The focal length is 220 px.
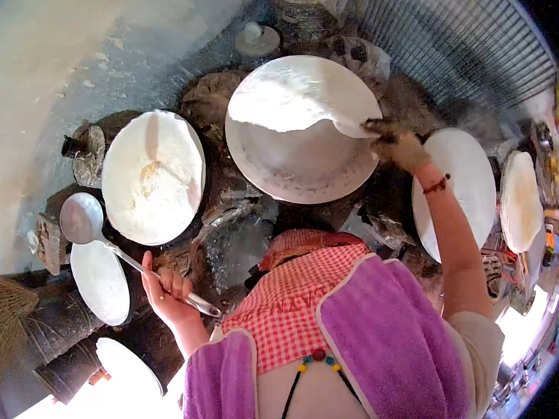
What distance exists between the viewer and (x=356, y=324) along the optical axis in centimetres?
19.7

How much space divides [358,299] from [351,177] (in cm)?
32.2

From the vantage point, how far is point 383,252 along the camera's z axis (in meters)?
1.19

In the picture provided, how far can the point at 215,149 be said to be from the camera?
23.96 inches

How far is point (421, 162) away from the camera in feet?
1.05

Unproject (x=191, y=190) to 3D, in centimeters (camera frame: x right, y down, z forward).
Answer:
(-21.4, -4.6, 50.3)

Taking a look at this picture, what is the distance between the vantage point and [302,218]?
52.71 inches

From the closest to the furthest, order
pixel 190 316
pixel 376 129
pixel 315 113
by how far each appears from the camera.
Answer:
1. pixel 190 316
2. pixel 376 129
3. pixel 315 113

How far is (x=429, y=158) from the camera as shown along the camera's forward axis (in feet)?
1.02

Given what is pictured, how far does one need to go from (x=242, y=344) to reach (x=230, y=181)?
1.939 feet

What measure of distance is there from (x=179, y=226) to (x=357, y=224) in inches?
41.77

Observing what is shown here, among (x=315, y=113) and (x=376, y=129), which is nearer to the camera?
(x=376, y=129)

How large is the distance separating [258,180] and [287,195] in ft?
0.24

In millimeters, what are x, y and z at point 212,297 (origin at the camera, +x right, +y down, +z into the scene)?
(-468, 635, 1415)

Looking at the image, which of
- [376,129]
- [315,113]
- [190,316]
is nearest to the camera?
[190,316]

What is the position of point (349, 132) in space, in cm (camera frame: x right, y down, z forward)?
(16.7, -17.7, 46.8)

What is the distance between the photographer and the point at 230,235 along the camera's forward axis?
1.37 metres

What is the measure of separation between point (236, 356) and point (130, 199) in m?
0.53

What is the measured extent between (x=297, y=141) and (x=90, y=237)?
1.590 ft

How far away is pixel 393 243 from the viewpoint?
3.070 feet

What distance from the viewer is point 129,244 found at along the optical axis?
0.61m
